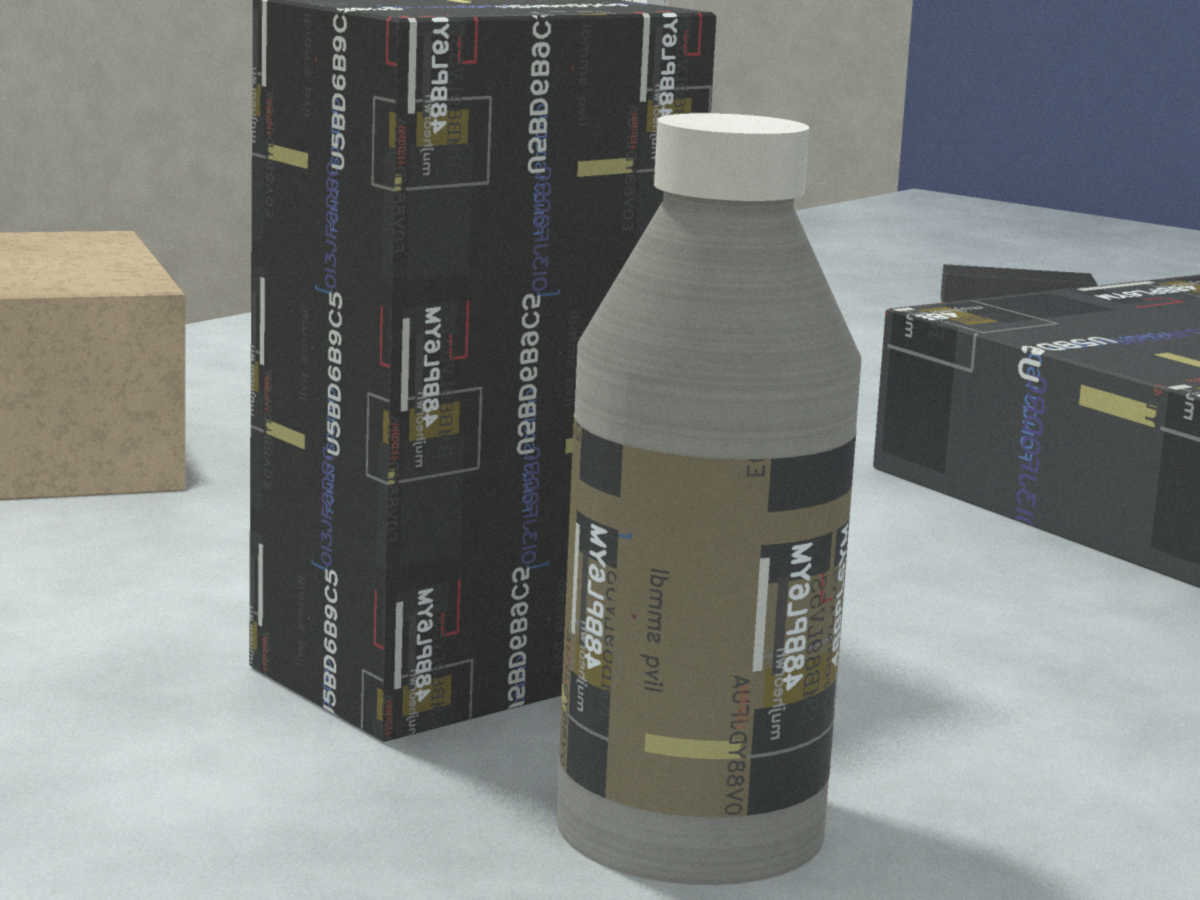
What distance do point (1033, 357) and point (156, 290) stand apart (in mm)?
271

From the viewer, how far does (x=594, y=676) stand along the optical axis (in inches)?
18.16

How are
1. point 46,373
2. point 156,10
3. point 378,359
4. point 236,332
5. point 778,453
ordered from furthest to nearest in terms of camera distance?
1. point 156,10
2. point 236,332
3. point 46,373
4. point 378,359
5. point 778,453

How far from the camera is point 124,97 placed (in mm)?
4693

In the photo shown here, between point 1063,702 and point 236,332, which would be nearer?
point 1063,702

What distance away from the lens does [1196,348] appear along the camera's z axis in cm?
72.0

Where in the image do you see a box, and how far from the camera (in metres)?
(436,329), 0.507 metres

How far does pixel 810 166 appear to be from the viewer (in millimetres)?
4349

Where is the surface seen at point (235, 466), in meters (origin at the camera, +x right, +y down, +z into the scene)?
(-0.119, 0.005, 0.742)

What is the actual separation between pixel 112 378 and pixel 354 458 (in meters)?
0.201

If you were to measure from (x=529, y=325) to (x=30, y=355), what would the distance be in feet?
0.732

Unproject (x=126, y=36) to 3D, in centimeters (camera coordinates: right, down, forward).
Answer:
(-97.0, -84.7, 465.9)

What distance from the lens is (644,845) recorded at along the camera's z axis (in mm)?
462

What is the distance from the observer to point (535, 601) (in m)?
0.545

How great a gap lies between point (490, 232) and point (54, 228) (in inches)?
175.77

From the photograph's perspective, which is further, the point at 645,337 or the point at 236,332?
the point at 236,332

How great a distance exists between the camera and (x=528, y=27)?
504 millimetres

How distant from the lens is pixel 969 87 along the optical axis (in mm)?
1373
